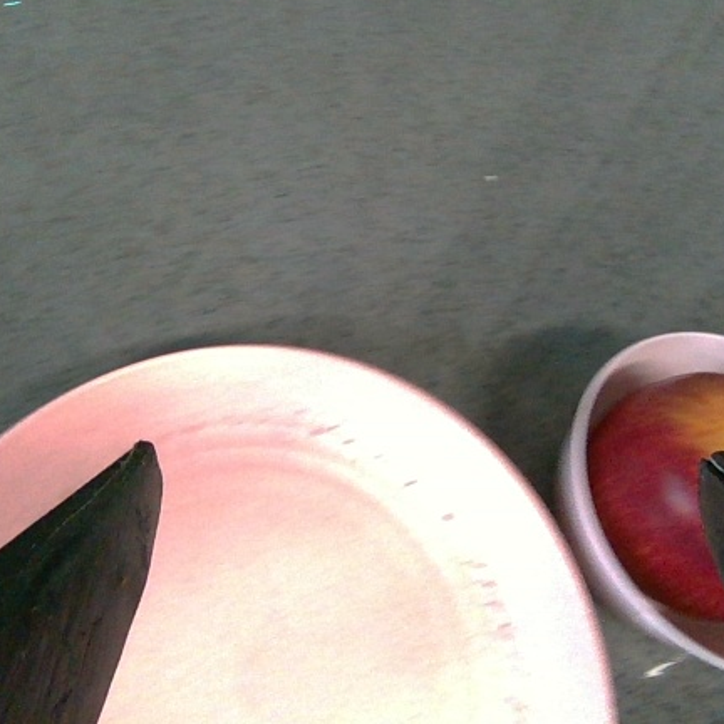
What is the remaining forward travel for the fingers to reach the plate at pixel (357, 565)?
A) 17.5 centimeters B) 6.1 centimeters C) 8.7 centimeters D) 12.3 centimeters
C
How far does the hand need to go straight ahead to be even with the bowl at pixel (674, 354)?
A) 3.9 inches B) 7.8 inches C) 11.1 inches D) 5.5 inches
D
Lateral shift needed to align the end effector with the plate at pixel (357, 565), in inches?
Left by 0.4 inches
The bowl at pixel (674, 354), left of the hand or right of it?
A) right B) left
A
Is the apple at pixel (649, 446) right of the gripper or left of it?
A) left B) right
B
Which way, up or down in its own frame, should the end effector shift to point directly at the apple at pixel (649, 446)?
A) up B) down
B
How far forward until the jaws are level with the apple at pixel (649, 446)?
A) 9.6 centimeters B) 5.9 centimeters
A
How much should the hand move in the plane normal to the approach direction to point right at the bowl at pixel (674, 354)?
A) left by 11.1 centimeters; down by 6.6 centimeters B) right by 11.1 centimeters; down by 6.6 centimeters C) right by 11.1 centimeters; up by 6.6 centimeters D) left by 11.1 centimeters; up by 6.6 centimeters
B
